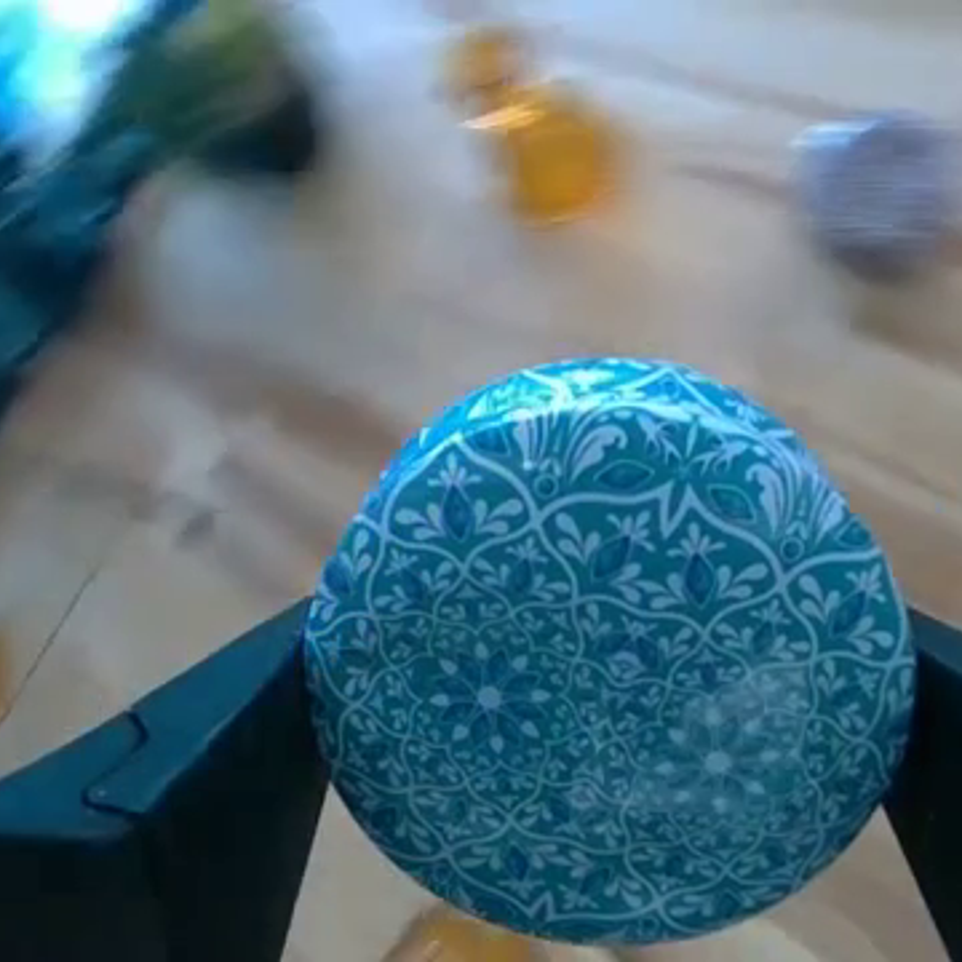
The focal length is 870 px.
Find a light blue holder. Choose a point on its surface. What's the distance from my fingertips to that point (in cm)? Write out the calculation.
Where the fingertips would meet: pixel (607, 627), depth ≈ 10.9 cm
Light blue holder: pixel (607, 650), depth ≈ 8.2 cm
Forward = object depth - fingertip depth = 8.2 - 10.9 = -2.7 cm
Right of the fingertips ≈ -0.3 cm
Down from the fingertips ≈ -0.2 cm
Total distance = sqrt(forward^2 + right^2 + down^2) = sqrt((-2.7)^2 + (-0.3)^2 + (-0.2)^2) = 2.7 cm
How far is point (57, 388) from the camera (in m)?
0.618
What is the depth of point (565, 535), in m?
0.079
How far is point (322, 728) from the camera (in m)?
0.090
